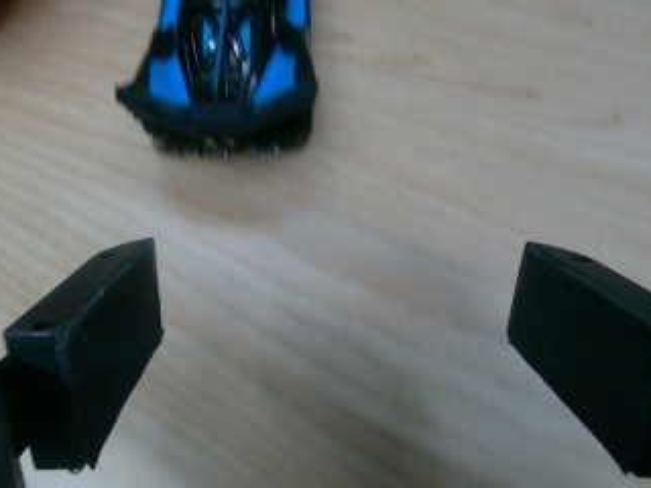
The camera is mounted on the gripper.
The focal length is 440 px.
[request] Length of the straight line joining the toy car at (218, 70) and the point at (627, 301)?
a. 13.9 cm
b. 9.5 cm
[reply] a
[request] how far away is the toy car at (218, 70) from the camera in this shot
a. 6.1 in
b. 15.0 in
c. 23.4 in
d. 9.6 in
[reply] a
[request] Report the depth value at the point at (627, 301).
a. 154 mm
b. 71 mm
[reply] b
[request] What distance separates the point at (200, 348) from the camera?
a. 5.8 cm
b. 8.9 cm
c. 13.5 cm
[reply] c
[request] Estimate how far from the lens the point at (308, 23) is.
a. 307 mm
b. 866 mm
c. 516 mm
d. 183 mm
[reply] d
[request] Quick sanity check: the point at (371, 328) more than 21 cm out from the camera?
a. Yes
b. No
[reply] b
